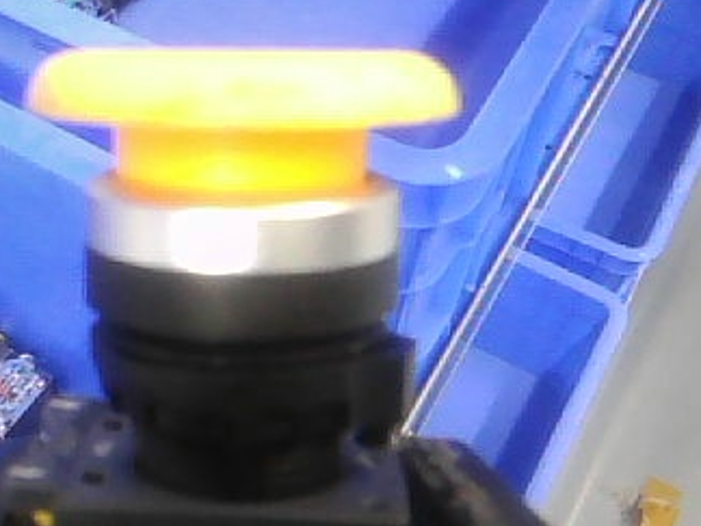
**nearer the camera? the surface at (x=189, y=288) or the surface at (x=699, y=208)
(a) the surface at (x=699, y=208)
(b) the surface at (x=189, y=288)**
b

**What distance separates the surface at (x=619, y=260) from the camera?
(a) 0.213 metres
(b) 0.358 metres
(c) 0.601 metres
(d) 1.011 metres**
d

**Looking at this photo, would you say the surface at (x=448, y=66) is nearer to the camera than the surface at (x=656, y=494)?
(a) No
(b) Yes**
b

